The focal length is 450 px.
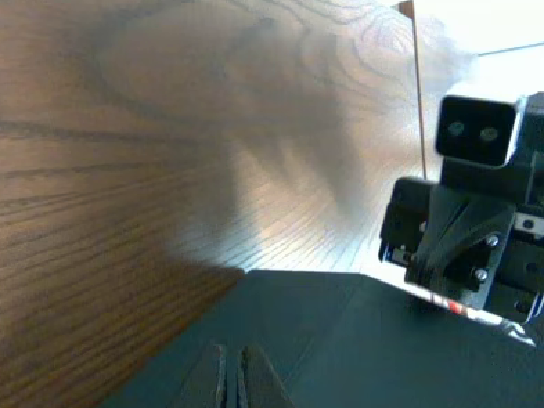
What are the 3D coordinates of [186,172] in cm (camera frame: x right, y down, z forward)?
(-5.1, -1.9, 26.2)

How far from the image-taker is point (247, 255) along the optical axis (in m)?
0.321

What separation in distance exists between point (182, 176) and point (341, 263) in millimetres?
279

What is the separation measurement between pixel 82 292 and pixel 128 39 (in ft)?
0.419

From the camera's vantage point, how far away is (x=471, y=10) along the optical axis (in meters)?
1.098

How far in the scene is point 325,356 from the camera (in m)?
0.221

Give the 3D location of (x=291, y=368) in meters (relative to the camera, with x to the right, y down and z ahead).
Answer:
(0.009, 0.078, 0.213)

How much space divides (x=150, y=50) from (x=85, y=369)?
16.5 cm

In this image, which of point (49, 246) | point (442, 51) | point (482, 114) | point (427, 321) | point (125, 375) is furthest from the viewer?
point (442, 51)

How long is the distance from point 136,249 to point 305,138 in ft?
0.757

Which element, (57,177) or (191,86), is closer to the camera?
(57,177)

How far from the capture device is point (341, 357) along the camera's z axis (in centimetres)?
21.9

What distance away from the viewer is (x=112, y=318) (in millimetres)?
209

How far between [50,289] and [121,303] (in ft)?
0.135

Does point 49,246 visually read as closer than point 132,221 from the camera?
Yes

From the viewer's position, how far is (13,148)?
16.6cm

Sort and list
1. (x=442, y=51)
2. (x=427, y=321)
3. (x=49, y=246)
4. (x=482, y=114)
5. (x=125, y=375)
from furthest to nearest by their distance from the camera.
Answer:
(x=442, y=51)
(x=482, y=114)
(x=427, y=321)
(x=125, y=375)
(x=49, y=246)

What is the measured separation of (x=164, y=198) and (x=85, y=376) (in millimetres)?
98

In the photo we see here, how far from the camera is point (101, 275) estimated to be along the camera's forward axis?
204 millimetres

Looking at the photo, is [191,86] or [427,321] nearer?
[427,321]

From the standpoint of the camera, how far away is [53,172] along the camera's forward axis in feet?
0.598

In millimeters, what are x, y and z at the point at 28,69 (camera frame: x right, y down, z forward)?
(-99, -54, 173)

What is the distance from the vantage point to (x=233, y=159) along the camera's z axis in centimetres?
30.7
